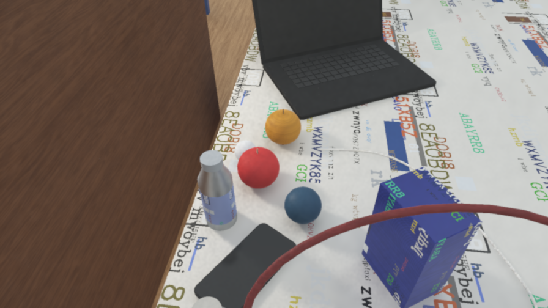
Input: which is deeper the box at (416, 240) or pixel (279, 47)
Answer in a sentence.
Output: Pixel (279, 47) is further.
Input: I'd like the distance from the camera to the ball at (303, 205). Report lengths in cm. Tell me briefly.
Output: Looks like 55.0cm.
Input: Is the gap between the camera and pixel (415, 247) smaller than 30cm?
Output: No
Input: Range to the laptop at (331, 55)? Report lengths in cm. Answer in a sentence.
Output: That's 94.1cm.
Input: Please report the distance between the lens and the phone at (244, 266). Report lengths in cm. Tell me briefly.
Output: Looks like 52.6cm.
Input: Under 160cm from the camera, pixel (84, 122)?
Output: Yes
